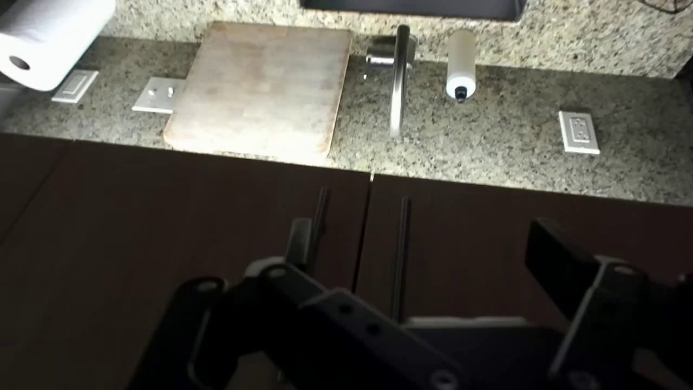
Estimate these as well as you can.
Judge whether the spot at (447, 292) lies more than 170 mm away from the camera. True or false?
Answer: true
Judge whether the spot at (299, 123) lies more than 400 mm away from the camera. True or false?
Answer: true
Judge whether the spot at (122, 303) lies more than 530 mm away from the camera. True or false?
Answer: false
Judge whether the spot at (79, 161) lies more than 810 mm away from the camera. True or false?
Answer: false
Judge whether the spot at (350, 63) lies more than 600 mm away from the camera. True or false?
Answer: true
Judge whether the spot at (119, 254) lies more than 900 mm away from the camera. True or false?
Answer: false
